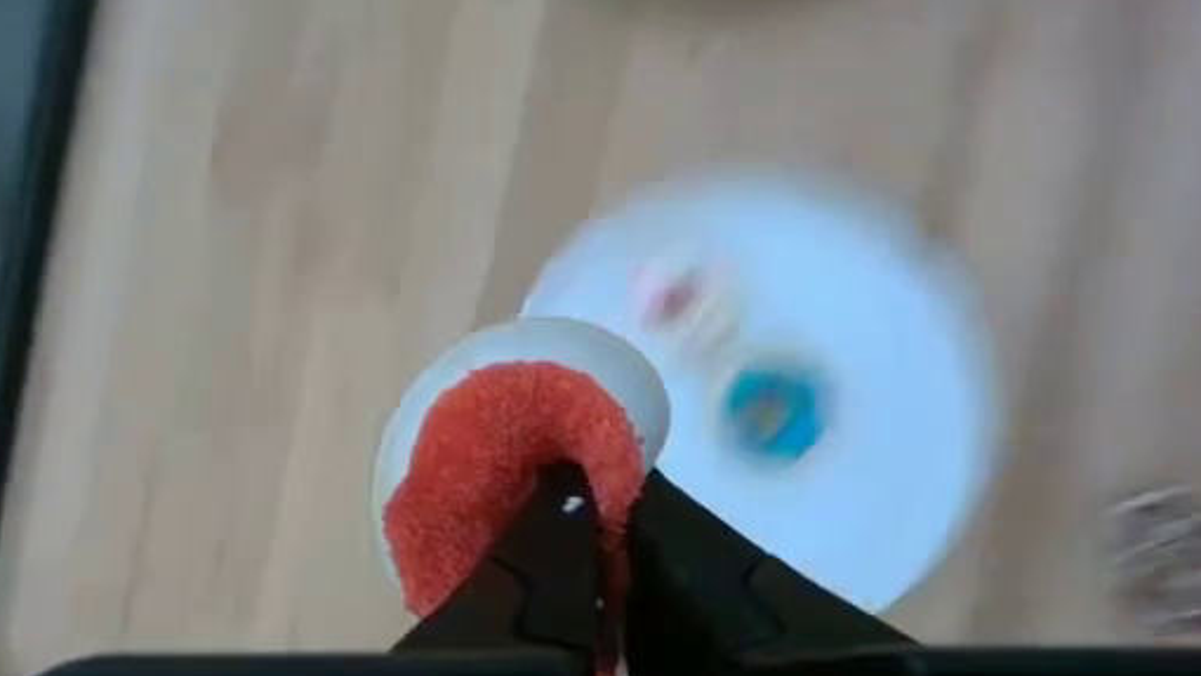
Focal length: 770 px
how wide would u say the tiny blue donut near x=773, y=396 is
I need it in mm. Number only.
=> 42
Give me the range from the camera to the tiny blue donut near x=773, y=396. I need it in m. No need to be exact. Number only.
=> 0.34
